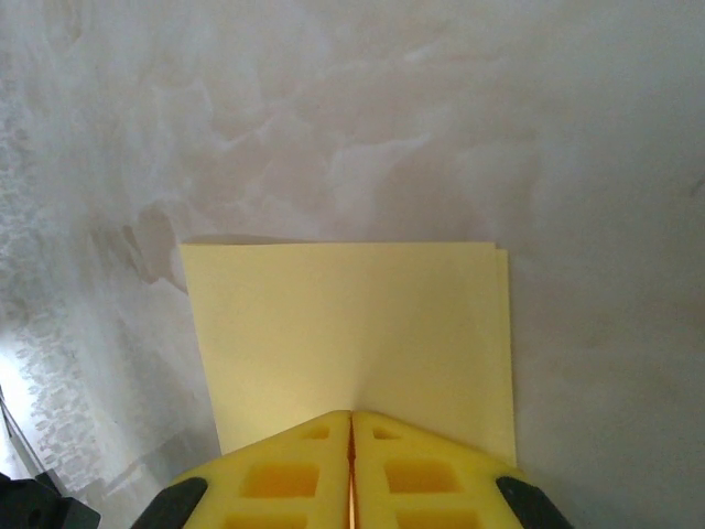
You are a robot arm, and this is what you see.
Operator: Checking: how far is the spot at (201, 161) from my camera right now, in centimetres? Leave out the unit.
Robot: 11.1
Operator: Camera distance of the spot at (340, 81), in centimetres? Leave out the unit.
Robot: 7.5
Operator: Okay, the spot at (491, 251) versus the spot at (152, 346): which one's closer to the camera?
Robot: spot at (491, 251)
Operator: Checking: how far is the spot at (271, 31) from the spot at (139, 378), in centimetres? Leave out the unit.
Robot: 15.4
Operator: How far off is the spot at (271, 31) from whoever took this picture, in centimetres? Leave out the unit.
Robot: 8.3
